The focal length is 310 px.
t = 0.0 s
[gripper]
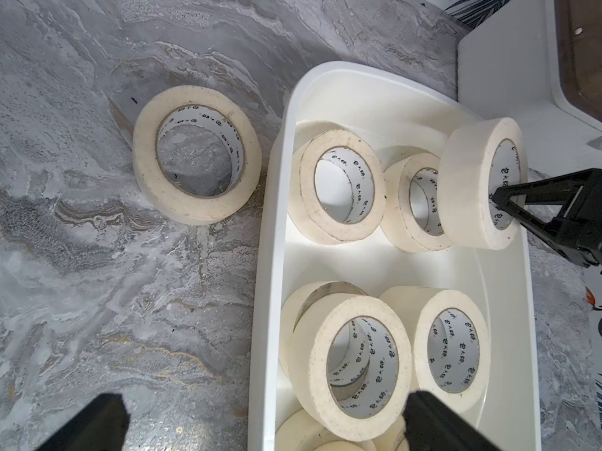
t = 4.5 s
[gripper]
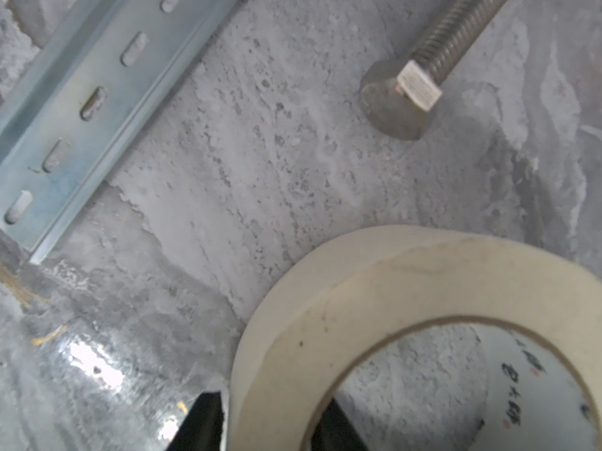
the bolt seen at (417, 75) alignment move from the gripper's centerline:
1.6 inches to the right, 3.4 inches up
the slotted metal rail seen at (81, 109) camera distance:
3.8 inches
